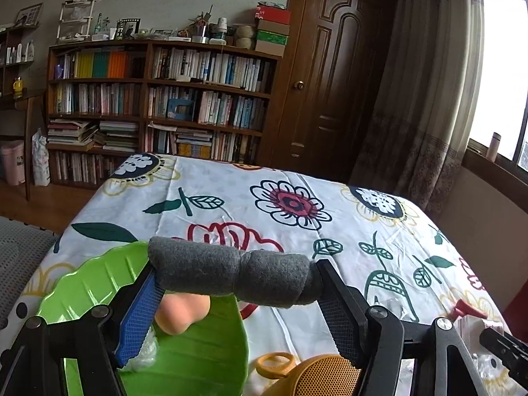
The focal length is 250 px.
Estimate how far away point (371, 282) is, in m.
0.302
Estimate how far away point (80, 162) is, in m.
1.583
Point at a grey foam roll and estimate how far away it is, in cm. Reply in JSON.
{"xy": [265, 277], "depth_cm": 9.9}
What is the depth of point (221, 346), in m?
0.188
